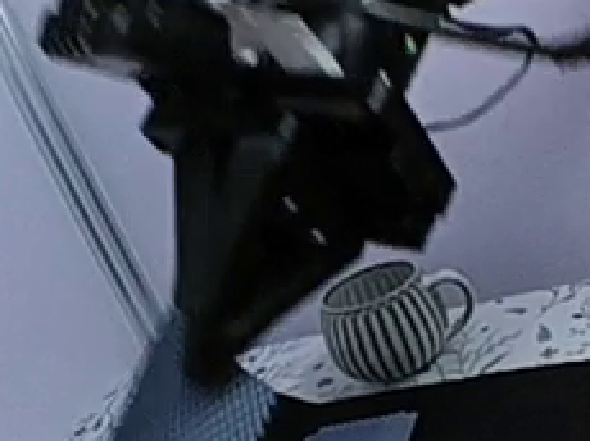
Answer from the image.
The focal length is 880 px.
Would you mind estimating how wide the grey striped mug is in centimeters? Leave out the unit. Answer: 12.7
